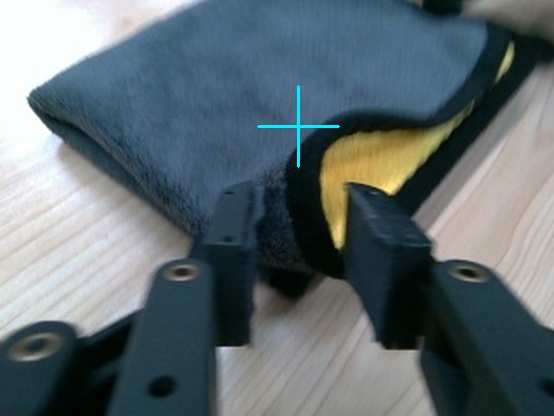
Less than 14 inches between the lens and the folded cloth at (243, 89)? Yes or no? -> Yes.
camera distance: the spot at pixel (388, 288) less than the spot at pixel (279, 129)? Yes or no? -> Yes.
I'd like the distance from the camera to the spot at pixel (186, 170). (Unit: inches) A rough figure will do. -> Around 5 inches.
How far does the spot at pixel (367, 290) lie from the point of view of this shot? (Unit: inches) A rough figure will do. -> Around 3 inches.
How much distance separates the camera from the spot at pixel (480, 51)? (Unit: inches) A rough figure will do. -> Around 8 inches.
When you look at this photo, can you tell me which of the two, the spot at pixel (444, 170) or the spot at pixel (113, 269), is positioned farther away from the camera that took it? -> The spot at pixel (444, 170).
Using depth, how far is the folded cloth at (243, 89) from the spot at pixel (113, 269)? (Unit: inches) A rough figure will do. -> Around 4 inches.
